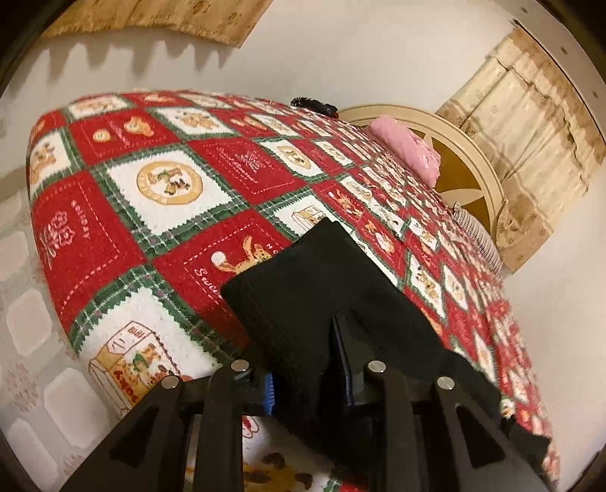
Camera distance of the point at (306, 142)?
=> 0.387 m
How far from the camera would you say the red patchwork bed at (152, 189) is?
=> 0.129 m
Is the point at (177, 222) nearer than 0.1 m to the camera or not? (Y/N)
=> N
Estimate the camera's range to the point at (287, 123).
=> 0.415 m
Need the closer of the point at (265, 66) and the point at (188, 187) to the camera.
=> the point at (188, 187)
